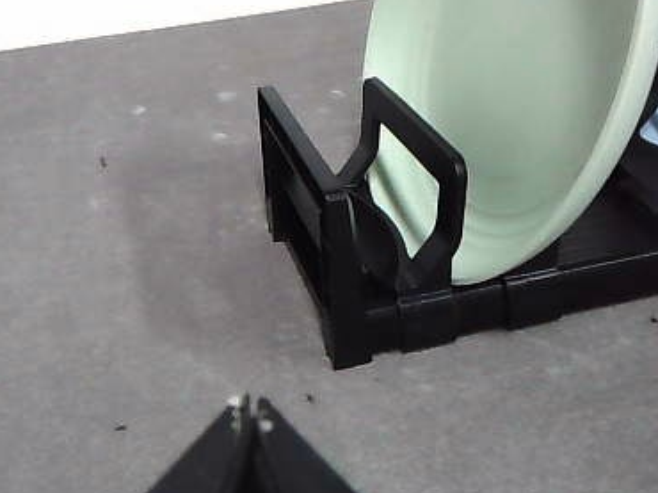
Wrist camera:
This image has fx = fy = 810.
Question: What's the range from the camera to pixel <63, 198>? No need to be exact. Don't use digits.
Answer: Forty-six centimetres

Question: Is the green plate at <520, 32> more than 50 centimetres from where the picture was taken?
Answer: Nope

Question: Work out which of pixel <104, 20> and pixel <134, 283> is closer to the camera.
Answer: Pixel <134, 283>

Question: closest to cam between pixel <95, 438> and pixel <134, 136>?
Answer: Pixel <95, 438>

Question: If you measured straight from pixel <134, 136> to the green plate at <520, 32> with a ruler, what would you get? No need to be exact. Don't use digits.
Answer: Twenty-eight centimetres

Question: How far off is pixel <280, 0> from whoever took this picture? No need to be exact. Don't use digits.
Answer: Seventy-six centimetres

